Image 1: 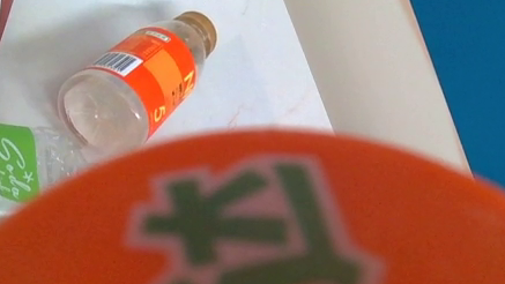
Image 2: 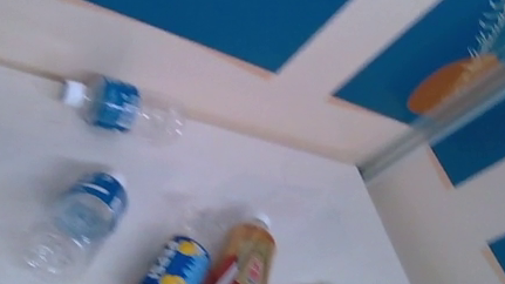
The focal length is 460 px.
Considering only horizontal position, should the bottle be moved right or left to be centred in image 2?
right

